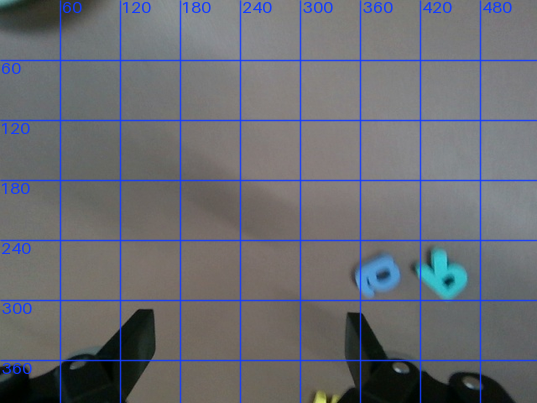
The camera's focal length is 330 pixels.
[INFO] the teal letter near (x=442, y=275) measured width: 1.3 in
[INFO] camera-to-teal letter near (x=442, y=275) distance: 9.5 in
